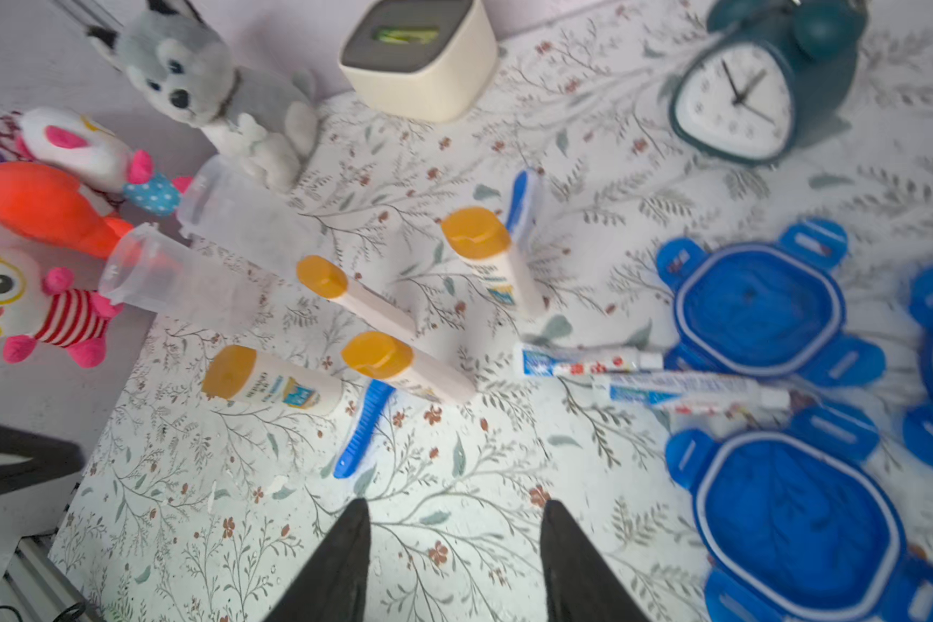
Is the robot's tool lined up with the white bottle @ (374, 353), allowing 1 in of error? Yes or no? no
Ignoring left-right and up-down, how far ahead of the fingers along the tool axis is the white bottle @ (374, 353)? (in inches) ~4.6 in
What lateral correction lines the TCP up with the toothpaste tube @ (698, 393)? (in inches) right 5.8 in
